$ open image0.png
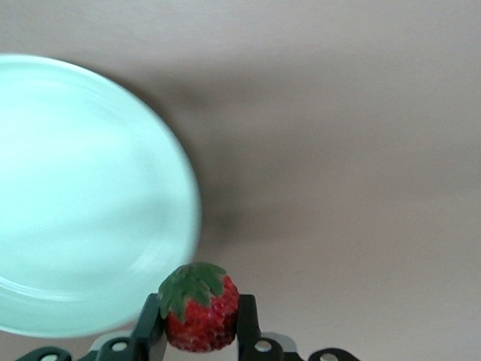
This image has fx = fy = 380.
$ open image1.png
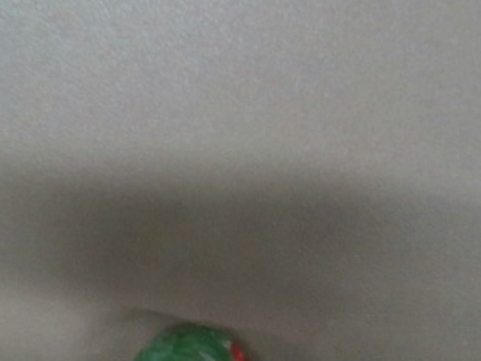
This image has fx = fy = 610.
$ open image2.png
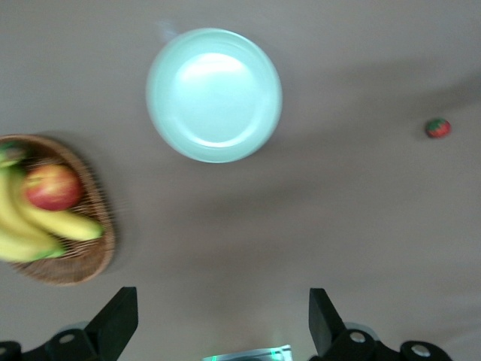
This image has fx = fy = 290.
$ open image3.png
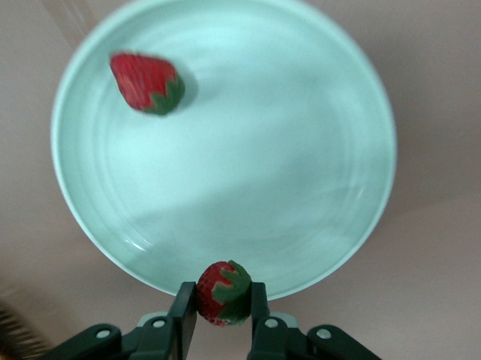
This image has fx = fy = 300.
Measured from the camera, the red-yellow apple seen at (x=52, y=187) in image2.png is 0.449 m away.
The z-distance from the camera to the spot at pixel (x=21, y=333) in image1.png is 0.153 m.
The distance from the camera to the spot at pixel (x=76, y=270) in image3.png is 0.246 m.
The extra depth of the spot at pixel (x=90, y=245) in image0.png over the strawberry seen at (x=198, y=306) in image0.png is 0.143 m.
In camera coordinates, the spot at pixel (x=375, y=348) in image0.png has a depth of 0.353 m.
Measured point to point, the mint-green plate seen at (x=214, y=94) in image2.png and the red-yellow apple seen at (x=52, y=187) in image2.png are 0.291 m apart.
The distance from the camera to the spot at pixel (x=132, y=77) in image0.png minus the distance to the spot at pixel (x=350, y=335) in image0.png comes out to -0.098 m.
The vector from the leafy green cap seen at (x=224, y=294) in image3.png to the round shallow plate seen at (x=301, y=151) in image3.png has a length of 0.101 m.
